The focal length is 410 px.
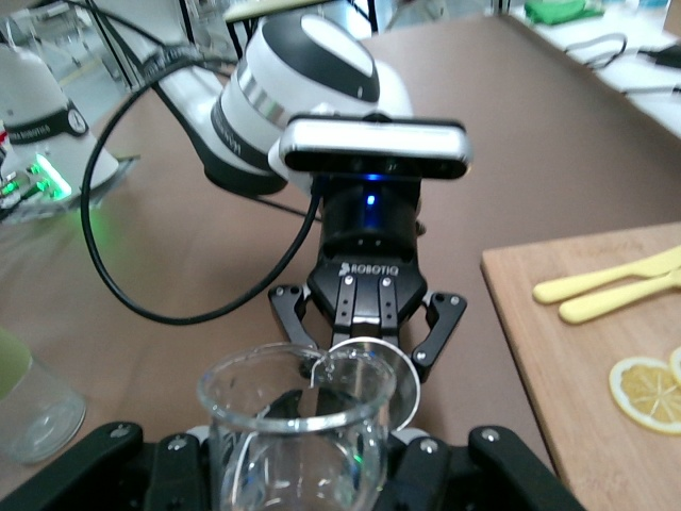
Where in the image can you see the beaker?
(297, 432)

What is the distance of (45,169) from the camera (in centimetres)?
72.5

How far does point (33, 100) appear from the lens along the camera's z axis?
0.679 meters

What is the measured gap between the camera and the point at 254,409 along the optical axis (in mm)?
161

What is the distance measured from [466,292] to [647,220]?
226mm

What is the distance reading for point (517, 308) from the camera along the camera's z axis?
0.381 m

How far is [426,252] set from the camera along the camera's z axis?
19.12 inches

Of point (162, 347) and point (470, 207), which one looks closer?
point (162, 347)

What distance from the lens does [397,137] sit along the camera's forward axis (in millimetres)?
230

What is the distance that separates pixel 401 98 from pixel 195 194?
49.4cm

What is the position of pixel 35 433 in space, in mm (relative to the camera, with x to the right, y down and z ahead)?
(-274, 157, 363)

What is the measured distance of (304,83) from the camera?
0.280 m

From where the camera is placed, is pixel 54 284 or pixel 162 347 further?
pixel 54 284

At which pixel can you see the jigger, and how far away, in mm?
(402, 398), 221 mm

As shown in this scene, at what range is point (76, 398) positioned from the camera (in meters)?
0.399

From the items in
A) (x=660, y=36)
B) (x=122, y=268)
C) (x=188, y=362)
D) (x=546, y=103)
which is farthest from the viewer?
(x=660, y=36)

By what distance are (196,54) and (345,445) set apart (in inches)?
14.22

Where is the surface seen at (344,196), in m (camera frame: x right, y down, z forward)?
(0.001, -0.041, 0.276)

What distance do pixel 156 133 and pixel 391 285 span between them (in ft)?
2.975
